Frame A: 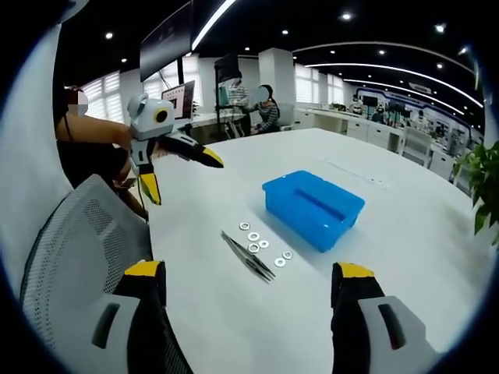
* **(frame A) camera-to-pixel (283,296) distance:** 0.17 metres.
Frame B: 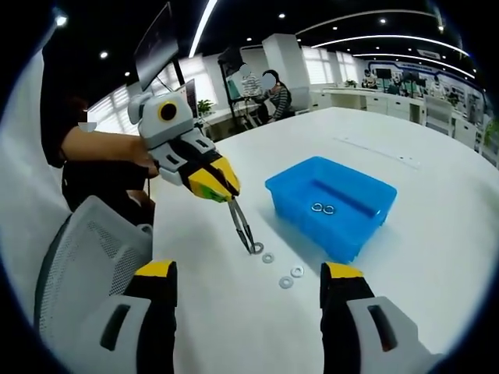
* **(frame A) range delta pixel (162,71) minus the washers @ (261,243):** 2.71 metres.
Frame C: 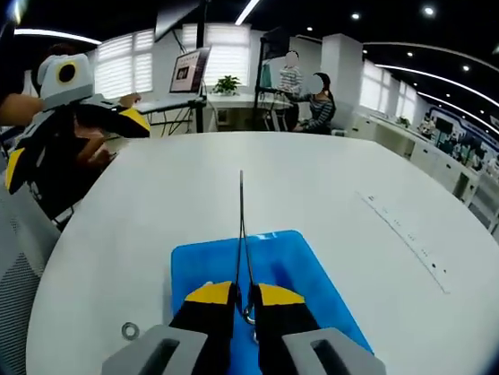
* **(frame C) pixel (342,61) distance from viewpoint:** 3.03 metres.
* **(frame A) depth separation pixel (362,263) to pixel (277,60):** 3.08 metres.
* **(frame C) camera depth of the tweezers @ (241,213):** 0.26 metres.
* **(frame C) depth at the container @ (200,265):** 0.16 metres.
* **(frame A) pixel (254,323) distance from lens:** 0.14 metres.
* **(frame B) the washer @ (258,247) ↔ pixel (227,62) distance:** 2.07 metres.
